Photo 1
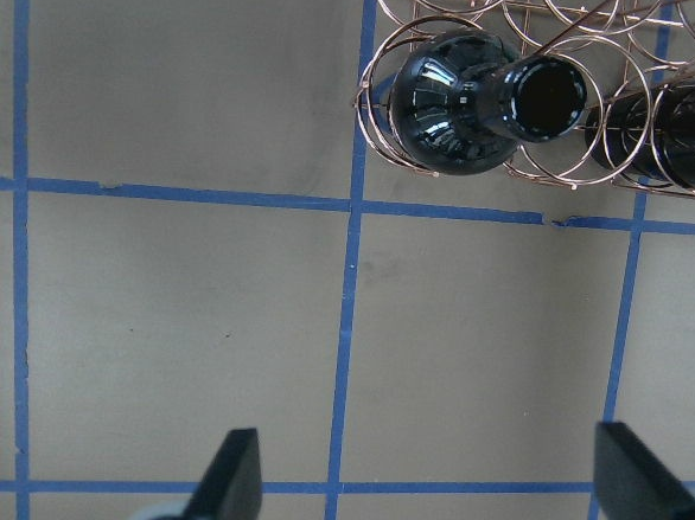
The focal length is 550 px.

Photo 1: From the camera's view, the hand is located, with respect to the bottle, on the left.
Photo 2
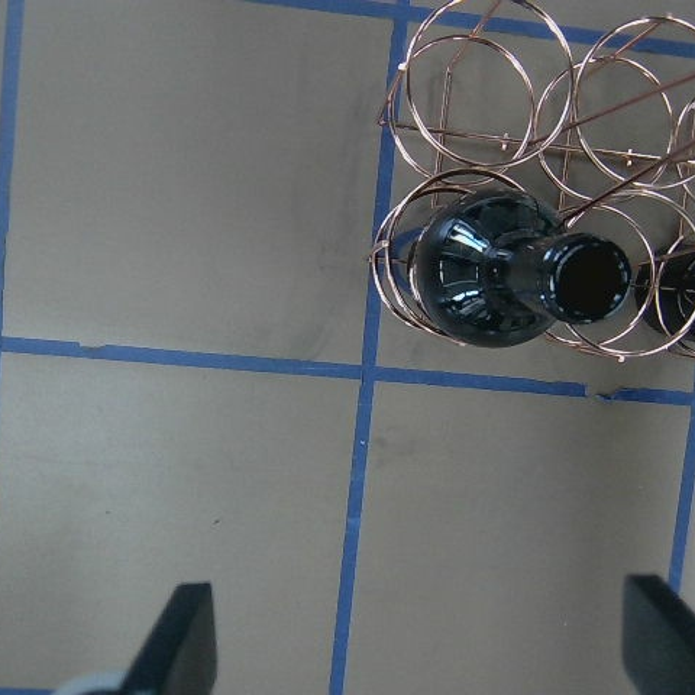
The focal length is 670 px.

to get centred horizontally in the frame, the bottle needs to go left.
